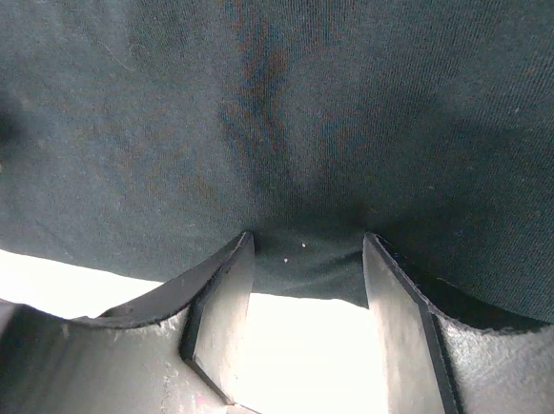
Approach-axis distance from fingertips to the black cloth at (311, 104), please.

About 0.012 meters.

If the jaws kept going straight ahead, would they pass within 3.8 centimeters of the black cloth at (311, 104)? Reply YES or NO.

NO.

